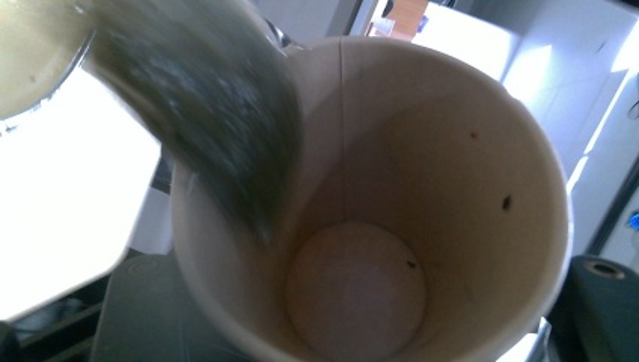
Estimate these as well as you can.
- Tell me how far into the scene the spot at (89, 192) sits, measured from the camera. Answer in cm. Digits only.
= 32.2
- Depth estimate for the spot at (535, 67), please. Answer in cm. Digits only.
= 275.4
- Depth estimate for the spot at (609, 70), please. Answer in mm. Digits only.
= 2313
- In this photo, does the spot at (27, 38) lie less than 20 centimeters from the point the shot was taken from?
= Yes.
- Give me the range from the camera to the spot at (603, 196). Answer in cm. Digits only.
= 235.9
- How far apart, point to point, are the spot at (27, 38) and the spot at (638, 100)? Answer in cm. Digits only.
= 306.8
